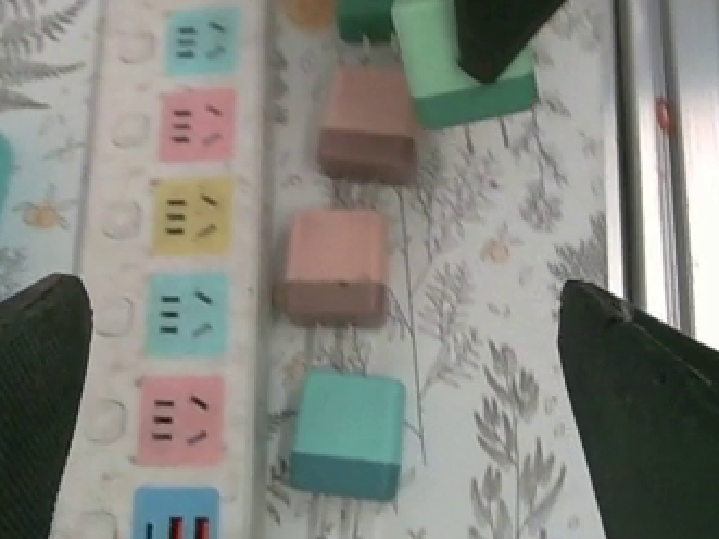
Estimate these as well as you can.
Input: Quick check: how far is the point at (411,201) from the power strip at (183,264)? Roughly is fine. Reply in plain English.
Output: The distance separating the point at (411,201) and the power strip at (183,264) is roughly 10 centimetres.
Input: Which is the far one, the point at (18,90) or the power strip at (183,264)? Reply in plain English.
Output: From the camera's viewpoint, the farther of the point at (18,90) and the power strip at (183,264) is the point at (18,90).
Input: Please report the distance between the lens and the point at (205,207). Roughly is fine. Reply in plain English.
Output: The depth of the point at (205,207) is 36 centimetres.
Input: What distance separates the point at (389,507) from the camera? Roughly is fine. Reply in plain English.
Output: The distance from the camera to the point at (389,507) is 35 centimetres.
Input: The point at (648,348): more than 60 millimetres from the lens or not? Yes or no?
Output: yes
